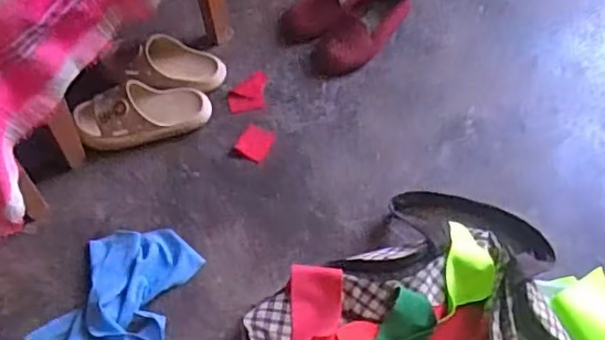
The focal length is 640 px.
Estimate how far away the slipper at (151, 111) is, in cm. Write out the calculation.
Edge pixels: (77, 129), (207, 95)
True span parallel to the image plane ≈ 21.1 cm
Apparent span = √((207 − 77)² + (129 − 95)²) = 134 px
Depth = focal length × true span / apparent span = 640 × 21.1 / 134 = 100.8 cm
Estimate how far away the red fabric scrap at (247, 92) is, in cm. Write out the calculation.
Edge pixels: (253, 72), (253, 110)
True span parallel to the image plane ≈ 6.2 cm
Apparent span = 110 − 72 = 38 px
Depth = focal length × true span / apparent span = 640 × 6.2 / 38 = 104.4 cm
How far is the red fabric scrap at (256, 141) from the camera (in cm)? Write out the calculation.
Edge pixels: (262, 127), (247, 159)
True span parallel to the image plane ≈ 5.4 cm
Apparent span = √((262 − 247)² + (159 − 127)²) = 35 px
Depth = focal length × true span / apparent span = 640 × 5.4 / 35 = 98.7 cm
